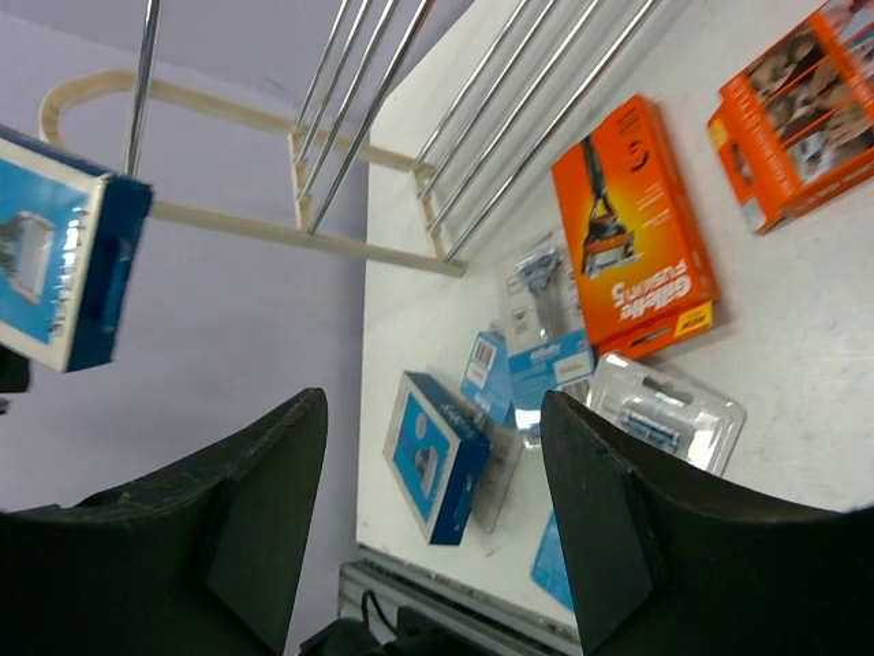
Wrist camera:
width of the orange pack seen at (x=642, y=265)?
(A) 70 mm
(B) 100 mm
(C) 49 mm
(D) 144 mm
B

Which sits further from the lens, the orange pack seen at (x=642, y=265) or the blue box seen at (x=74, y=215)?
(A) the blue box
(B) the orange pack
B

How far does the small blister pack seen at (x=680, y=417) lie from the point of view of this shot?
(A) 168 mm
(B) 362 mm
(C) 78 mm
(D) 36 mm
B

